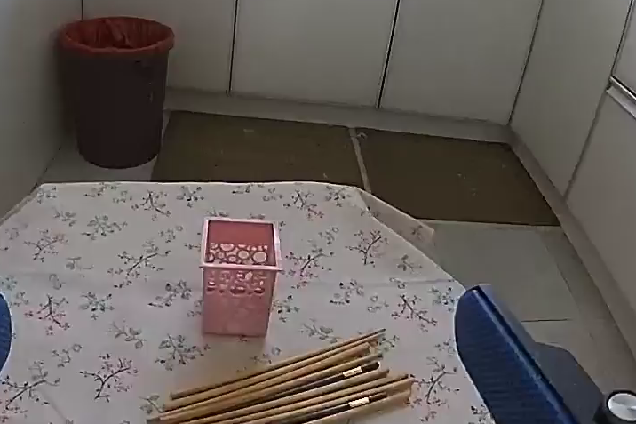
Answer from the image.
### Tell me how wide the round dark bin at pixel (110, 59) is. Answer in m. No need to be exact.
0.23m.

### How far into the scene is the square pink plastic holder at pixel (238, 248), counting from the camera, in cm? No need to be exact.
57cm.

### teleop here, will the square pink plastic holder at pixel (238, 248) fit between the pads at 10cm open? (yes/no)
Yes.

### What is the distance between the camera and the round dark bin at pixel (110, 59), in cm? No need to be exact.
111cm.

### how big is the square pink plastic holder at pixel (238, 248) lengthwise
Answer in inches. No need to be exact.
5in.

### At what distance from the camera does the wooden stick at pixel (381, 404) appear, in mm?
471mm.

